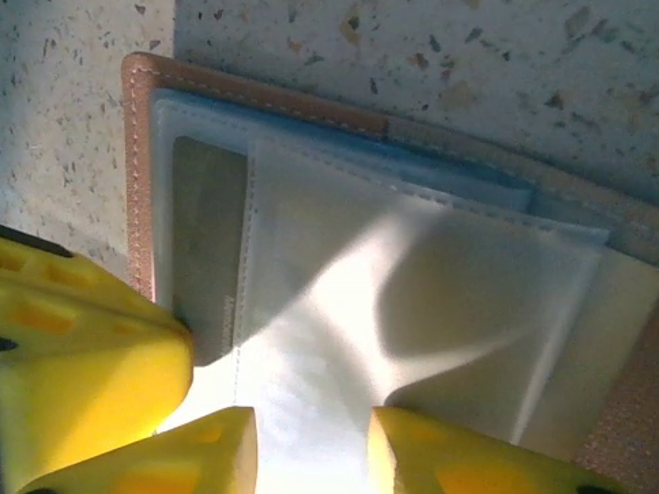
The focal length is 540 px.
From the camera's viewpoint, is the point at [590, 358] closer in than the greyish rectangle at [209, 229]?
Yes.

What's the range from the camera to the pale sleeve page at [411, 297]? Answer in a sentence.
The depth of the pale sleeve page at [411, 297] is 82 mm.

Please report the distance between the lens and the point at [612, 306]. Answer in a sentence.
The depth of the point at [612, 306] is 73 mm.

Depth of the point at [233, 180] from the viewer? Answer in a sentence.
The point at [233, 180] has a depth from the camera of 91 mm.

Estimate the camera's range to the point at [444, 94]. Answer in a sentence.
The distance between the camera and the point at [444, 94] comes out to 79 mm.

